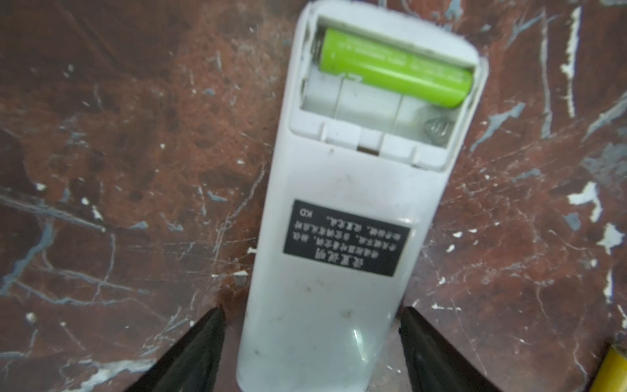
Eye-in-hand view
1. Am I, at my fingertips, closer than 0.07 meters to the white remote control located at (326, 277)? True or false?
true
